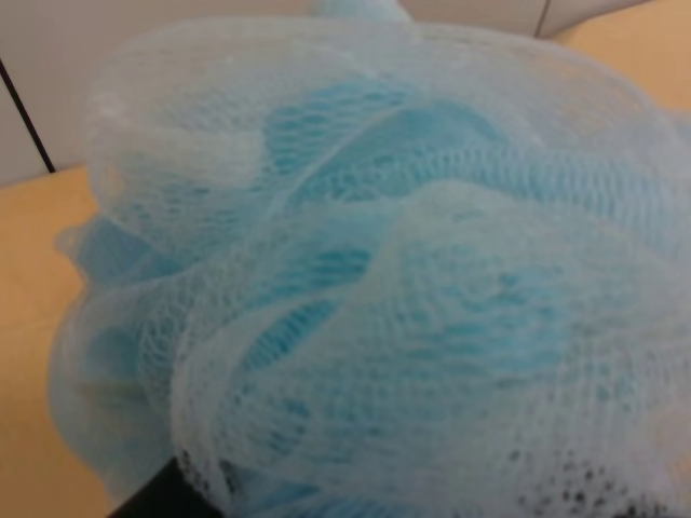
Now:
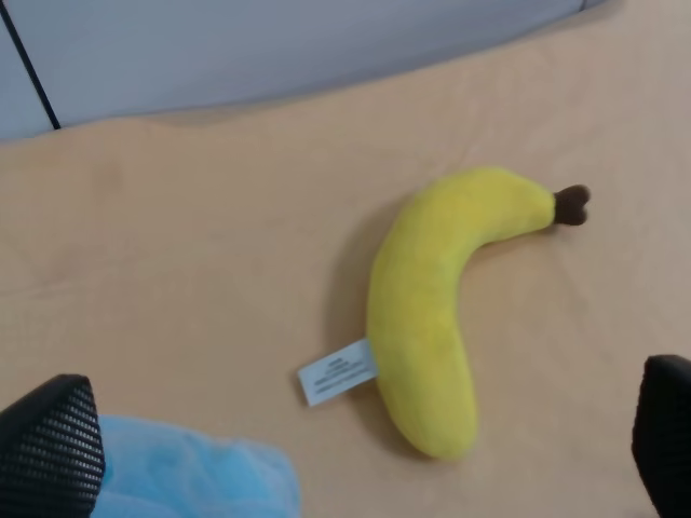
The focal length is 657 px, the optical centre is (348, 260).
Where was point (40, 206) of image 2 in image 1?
[40, 247]
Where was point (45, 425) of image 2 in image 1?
on the gripper
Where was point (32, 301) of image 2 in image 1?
[35, 335]
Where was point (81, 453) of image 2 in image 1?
on the gripper
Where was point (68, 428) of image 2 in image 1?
on the gripper
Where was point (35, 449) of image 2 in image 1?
on the gripper
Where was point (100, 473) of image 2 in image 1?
on the gripper
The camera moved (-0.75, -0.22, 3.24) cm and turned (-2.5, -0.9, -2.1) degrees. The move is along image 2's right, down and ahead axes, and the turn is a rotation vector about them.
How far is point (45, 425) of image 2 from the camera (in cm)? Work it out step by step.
In image 1: it moves with the camera, so can't triangulate
Estimated depth ≈ 10.0 cm
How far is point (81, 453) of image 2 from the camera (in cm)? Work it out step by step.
In image 1: it moves with the camera, so can't triangulate
Estimated depth ≈ 11.2 cm
